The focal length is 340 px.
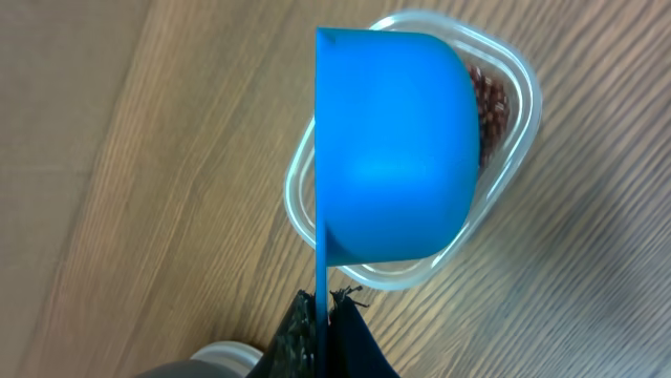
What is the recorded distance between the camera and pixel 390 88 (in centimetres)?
9.2

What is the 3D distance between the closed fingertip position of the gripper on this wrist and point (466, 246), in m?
0.193

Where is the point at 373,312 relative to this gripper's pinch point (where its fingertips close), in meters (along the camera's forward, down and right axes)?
(0.195, 0.072, 0.035)

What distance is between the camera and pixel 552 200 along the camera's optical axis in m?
0.235

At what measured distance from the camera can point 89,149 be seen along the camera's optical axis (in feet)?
1.359

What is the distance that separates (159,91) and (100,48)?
0.238ft

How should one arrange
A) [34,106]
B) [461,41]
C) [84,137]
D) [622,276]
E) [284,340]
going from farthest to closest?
[84,137] > [34,106] > [622,276] > [461,41] > [284,340]

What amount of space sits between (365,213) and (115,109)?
16.76 inches

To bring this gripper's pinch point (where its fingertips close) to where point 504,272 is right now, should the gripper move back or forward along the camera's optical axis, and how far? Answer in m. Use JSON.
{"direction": "forward", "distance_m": 0.154}

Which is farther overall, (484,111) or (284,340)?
(484,111)

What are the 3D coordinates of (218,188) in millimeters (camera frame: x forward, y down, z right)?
(348, 1, -117)

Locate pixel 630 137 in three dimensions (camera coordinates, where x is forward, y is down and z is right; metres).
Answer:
(0.216, -0.032, 0.191)

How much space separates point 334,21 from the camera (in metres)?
0.291

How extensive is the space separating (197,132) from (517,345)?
0.345 m

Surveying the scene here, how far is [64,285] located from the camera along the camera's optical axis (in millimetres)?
462

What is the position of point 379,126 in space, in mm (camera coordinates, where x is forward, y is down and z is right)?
(89, -16, 12)

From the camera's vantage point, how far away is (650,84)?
0.693 feet

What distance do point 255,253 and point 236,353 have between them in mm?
94

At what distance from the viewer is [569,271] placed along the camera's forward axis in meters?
0.233

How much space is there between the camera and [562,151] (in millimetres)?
231

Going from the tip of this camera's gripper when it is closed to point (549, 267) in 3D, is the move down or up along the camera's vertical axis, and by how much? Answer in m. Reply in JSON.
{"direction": "down", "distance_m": 0.021}

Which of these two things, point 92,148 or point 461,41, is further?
point 92,148

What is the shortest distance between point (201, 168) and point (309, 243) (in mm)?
188

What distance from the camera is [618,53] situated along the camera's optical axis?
21.7 cm

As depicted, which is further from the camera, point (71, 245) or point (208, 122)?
point (71, 245)

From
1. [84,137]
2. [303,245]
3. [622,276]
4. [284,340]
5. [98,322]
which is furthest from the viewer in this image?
[98,322]

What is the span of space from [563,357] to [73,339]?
0.568 meters
